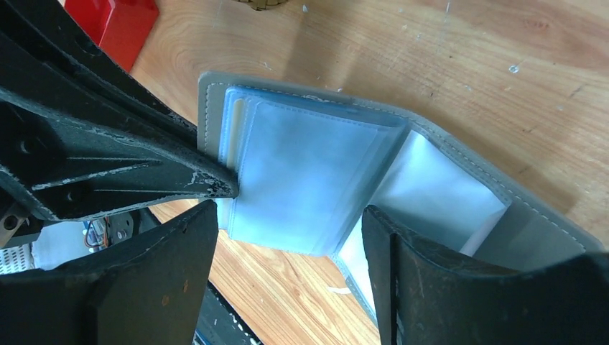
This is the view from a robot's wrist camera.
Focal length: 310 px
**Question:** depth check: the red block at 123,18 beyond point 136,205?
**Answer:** yes

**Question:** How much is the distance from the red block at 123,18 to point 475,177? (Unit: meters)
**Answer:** 0.256 m

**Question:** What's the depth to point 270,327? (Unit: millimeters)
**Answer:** 242 mm

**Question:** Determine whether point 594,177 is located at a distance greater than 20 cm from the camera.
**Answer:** no

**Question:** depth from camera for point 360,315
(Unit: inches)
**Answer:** 7.3 in

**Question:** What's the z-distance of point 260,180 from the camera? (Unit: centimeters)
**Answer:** 13.9 cm

